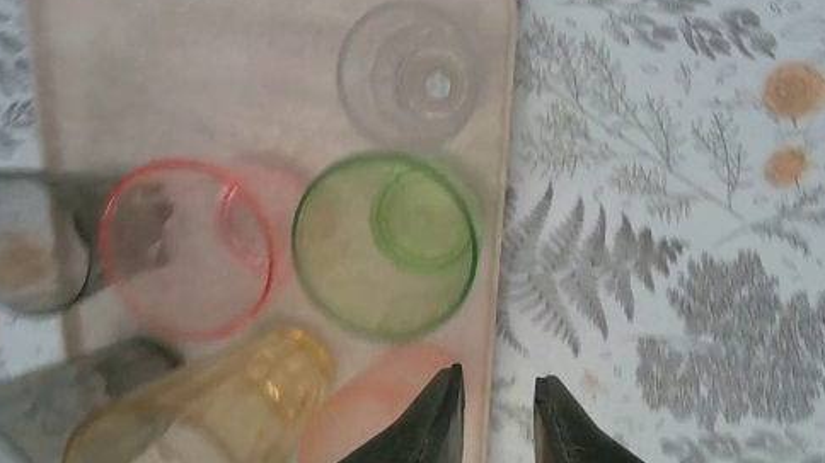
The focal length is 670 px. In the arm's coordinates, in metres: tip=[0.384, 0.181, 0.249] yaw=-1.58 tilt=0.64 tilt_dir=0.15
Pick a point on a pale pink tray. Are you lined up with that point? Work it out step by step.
Pale pink tray: pixel (183, 43)
Going straight down, the gripper lands at: (555, 234)
Error right in the picture: about -0.207 m
Error up in the picture: about 0.104 m
Picture right, in the arm's axes = (cos(yaw), sin(yaw)) = (cos(-1.58), sin(-1.58)) = (-0.009, -1.000)
Picture up, in the arm's axes = (-sin(yaw), cos(yaw)) = (1.000, -0.009)
Move = error right * picture right + error up * picture up = -0.207 * (-0.009, -1.000) + 0.104 * (1.000, -0.009) = (0.106, 0.206) m
New position = tip + move = (0.384, 0.181) + (0.106, 0.206) = (0.490, 0.387) m
Distance to move = sqrt(0.106^2 + 0.206^2) = 0.232 m
Lined up (within 0.02 m)? 0.232 >= 0.02, so no
